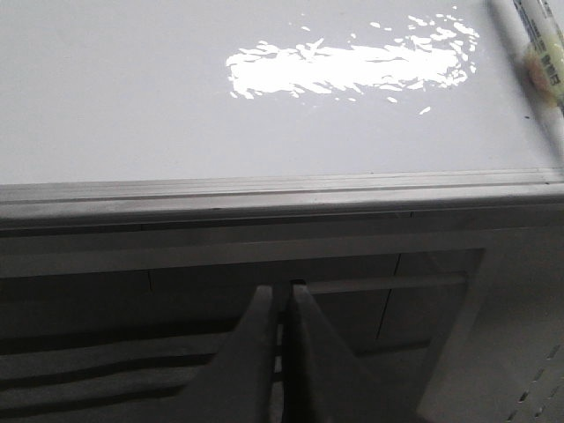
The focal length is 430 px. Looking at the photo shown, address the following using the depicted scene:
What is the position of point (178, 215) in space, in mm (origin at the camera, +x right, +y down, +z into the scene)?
(-55, 11, 230)

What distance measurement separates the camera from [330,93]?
0.261 m

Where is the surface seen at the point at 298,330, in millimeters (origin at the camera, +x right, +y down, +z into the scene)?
(3, 28, 89)

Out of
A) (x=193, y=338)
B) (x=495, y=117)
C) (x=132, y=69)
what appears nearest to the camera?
(x=132, y=69)

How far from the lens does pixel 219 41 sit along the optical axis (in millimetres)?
257

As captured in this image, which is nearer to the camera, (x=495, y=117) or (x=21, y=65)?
(x=21, y=65)

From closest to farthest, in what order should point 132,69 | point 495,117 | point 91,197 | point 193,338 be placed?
point 91,197 → point 132,69 → point 495,117 → point 193,338

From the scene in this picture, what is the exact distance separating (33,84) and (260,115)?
12.4 cm

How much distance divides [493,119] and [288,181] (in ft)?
0.446

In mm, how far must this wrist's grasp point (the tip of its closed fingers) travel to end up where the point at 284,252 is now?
161

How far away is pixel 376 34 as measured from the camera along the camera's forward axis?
273 millimetres

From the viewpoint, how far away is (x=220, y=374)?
0.072 metres

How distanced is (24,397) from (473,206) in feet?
1.334

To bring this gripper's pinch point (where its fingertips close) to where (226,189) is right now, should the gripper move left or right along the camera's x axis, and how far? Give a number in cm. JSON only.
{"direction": "left", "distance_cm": 3.0}

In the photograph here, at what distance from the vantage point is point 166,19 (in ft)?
0.835

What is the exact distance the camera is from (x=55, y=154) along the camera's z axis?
0.759ft

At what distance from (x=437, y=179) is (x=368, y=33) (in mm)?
100

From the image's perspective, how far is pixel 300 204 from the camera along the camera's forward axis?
240mm

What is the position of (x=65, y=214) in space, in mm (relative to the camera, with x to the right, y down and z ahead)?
(-109, 10, 221)

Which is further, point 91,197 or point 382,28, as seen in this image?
point 382,28

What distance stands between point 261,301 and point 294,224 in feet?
0.497

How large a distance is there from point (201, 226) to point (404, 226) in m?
0.125

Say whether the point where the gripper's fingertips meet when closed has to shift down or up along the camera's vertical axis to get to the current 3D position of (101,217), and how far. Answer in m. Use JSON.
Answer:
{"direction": "up", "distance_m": 0.021}

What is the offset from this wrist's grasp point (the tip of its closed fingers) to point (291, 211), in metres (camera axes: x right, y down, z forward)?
(0.005, -0.023, 0.125)

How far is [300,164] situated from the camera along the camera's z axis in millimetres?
249

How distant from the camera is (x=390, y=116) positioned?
26.3cm

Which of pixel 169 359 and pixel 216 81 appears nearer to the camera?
pixel 216 81
